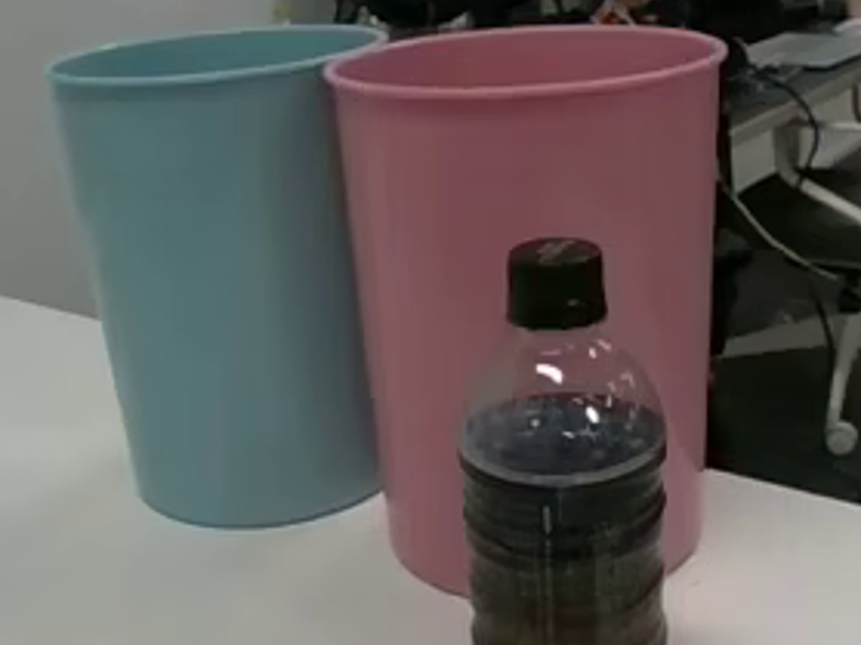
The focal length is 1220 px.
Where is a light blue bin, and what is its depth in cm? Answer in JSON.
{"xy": [214, 208], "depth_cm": 53.3}
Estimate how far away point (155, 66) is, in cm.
64.0
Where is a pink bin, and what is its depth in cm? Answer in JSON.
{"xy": [439, 162], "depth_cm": 44.8}
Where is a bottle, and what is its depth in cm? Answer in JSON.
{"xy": [563, 464], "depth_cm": 37.5}
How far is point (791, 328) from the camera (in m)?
2.70
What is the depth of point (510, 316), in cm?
38.1
